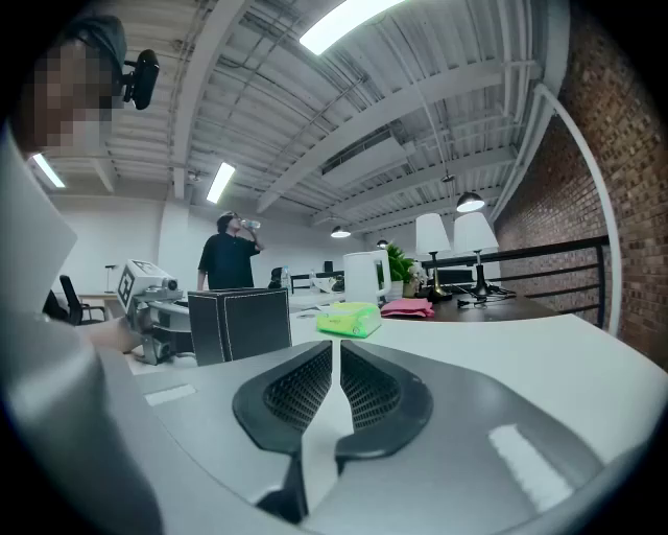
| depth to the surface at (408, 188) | 3.10 metres |
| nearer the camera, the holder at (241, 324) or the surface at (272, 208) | The holder at (241, 324) |
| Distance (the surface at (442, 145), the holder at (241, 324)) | 3.49 metres |
